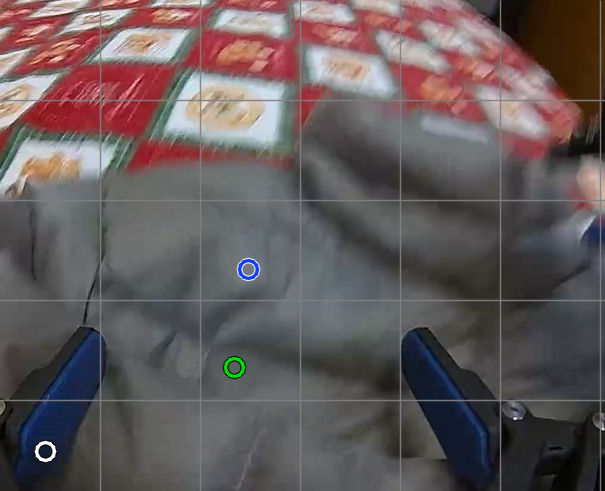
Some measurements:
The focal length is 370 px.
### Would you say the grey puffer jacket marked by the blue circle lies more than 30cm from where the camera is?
no

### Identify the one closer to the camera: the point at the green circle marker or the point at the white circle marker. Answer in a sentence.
Of the point at the white circle marker and the point at the green circle marker, the one nearer the lens is the point at the white circle marker.

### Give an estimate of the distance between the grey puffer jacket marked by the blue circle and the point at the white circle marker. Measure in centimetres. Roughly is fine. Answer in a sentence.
Measured in 3D, the distance from the grey puffer jacket marked by the blue circle to the point at the white circle marker is 9cm.

